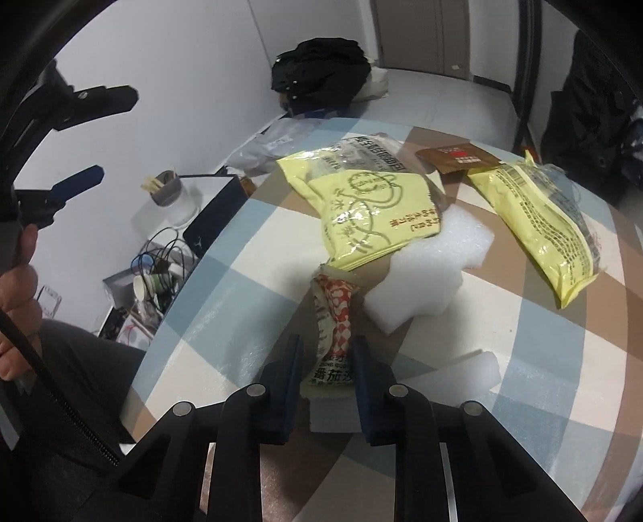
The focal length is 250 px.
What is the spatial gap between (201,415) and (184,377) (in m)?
0.09

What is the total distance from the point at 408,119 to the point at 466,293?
48.21 inches

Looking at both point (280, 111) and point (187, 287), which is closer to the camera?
point (187, 287)

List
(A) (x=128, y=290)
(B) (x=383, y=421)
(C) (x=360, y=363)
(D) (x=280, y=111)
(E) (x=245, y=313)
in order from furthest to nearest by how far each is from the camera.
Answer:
(D) (x=280, y=111), (A) (x=128, y=290), (E) (x=245, y=313), (C) (x=360, y=363), (B) (x=383, y=421)

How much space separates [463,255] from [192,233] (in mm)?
597

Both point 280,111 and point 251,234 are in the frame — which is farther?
point 280,111

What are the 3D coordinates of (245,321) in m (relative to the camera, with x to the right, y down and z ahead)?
(-0.051, 0.026, 0.144)

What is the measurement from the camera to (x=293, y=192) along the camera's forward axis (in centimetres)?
19.2

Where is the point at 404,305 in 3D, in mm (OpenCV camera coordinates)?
(36, 13, 115)

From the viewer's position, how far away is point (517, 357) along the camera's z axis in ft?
0.34

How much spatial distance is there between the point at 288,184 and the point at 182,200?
597 millimetres

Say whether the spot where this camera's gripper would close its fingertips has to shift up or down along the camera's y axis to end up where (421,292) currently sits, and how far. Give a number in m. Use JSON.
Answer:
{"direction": "up", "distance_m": 0.030}

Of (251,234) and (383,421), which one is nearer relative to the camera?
(383,421)

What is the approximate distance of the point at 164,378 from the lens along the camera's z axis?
13.2 centimetres

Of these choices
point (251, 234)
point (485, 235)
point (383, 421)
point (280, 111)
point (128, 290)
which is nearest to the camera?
point (383, 421)

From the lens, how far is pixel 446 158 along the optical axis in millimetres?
163

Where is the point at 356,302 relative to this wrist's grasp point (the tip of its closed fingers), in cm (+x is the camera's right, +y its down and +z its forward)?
(1.4, -2.3, 0.9)

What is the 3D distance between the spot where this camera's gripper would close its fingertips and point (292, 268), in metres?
0.06

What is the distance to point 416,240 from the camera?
12.7 centimetres

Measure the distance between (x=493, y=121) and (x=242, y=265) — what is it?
4.988ft

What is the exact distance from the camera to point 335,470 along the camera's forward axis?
9.6 cm

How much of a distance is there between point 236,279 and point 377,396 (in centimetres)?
12.2

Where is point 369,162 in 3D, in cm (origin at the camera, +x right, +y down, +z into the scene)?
(2.8, -8.1, 15.9)

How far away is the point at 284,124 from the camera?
0.89 meters

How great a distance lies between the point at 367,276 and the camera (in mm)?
144

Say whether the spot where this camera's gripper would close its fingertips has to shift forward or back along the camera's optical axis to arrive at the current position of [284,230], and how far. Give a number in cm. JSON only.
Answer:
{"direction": "forward", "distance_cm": 4.4}

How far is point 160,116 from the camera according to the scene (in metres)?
0.56
